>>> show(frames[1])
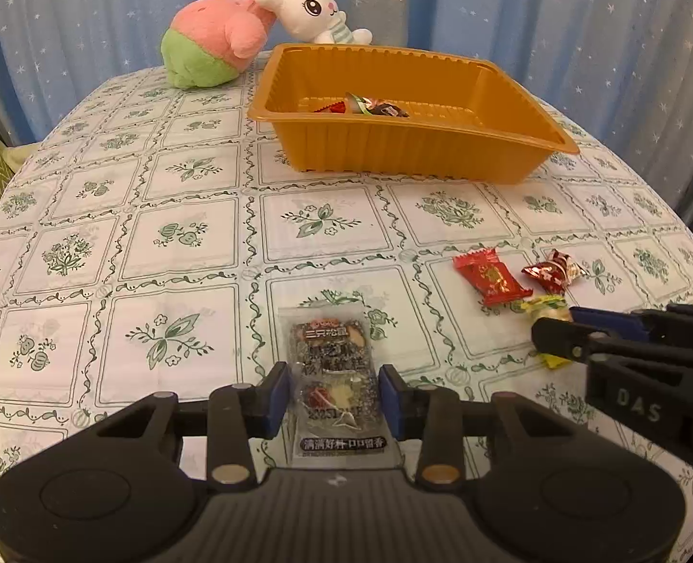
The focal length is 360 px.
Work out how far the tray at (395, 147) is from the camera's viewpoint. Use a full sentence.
Along the camera's viewing axis, the tray at (395, 147) is 10.3 inches out.
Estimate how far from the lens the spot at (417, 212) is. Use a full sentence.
The distance from the camera to the spot at (417, 212) is 10.3 inches.
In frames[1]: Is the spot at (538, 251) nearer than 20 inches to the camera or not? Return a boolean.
True
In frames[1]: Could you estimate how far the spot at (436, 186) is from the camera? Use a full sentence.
The spot at (436, 186) is at a depth of 11.3 inches.
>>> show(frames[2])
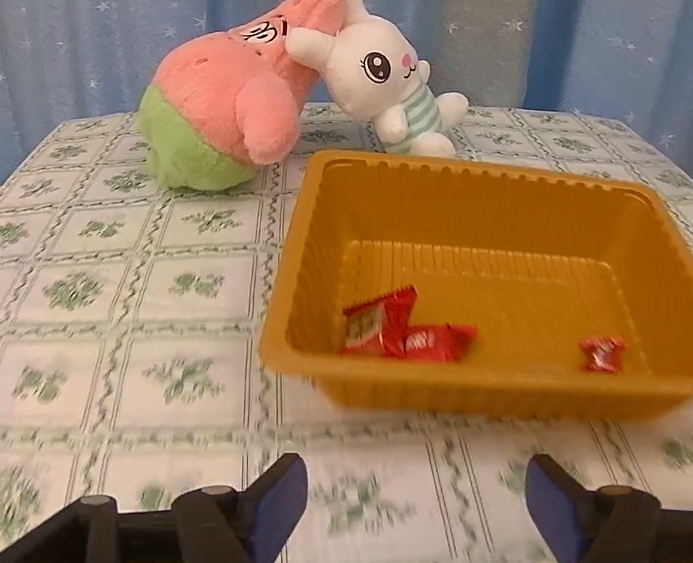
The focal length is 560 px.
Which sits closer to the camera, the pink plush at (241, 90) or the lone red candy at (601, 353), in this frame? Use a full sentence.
Between the pink plush at (241, 90) and the lone red candy at (601, 353), the one that comes first in depth is the lone red candy.
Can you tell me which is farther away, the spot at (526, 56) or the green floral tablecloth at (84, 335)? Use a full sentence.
Between the spot at (526, 56) and the green floral tablecloth at (84, 335), the more distant from the lens is the spot at (526, 56).
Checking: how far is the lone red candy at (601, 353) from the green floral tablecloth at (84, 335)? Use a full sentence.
The lone red candy at (601, 353) and the green floral tablecloth at (84, 335) sit about 13.5 inches from each other.
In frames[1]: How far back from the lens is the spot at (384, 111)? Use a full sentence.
From the lens, the spot at (384, 111) is about 12.1 inches away.
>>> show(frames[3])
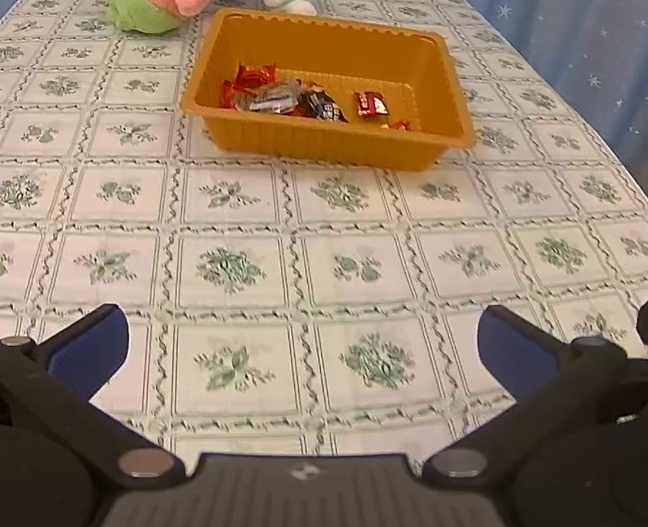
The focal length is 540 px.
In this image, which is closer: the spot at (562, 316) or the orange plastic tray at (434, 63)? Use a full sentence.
Between the spot at (562, 316) and the orange plastic tray at (434, 63), the one that comes first in depth is the spot at (562, 316).
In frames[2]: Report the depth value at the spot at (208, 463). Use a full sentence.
The distance between the lens and the spot at (208, 463) is 11.1 inches.
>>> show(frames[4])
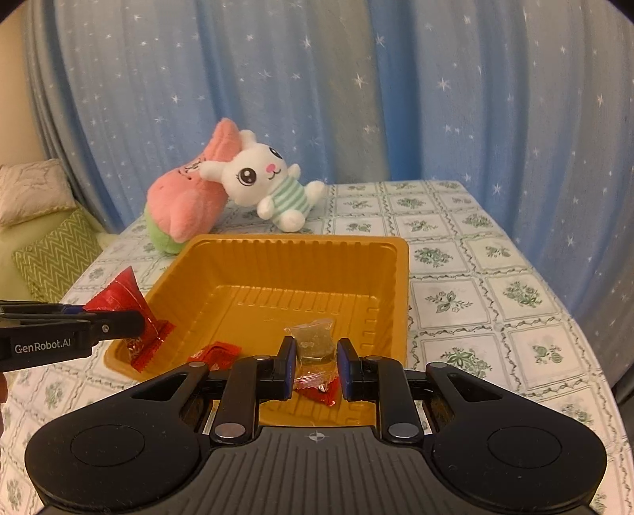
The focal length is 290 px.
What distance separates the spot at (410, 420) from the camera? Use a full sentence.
The range from the camera to the spot at (410, 420) is 2.4 inches.
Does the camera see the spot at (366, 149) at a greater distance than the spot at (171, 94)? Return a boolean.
False
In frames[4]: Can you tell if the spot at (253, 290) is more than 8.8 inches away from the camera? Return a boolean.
True
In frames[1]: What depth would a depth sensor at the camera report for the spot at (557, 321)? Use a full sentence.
Looking through the camera, the spot at (557, 321) is about 6.3 inches away.
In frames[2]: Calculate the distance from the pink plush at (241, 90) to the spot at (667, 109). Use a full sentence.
The estimated distance from the spot at (667, 109) to the pink plush at (241, 90) is 26.9 inches.
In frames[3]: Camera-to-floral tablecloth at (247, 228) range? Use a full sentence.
The floral tablecloth at (247, 228) appears at a camera distance of 17.6 inches.
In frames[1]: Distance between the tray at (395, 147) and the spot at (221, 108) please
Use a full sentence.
The 3D distance between the tray at (395, 147) and the spot at (221, 108) comes to 9.4 inches.
